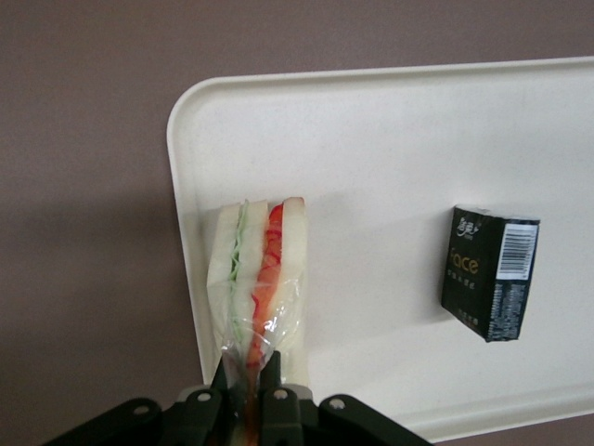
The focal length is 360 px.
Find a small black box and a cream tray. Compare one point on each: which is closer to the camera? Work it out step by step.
Small black box: pixel (489, 271), depth ≈ 20.0 cm
Cream tray: pixel (370, 129), depth ≈ 23.6 cm
Compare the depths: 20.0 < 23.6
Closer to the camera: small black box
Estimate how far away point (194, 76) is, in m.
0.22
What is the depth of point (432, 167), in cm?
24.5
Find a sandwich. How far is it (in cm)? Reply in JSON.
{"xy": [257, 280], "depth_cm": 15.3}
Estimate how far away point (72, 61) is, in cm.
20.8
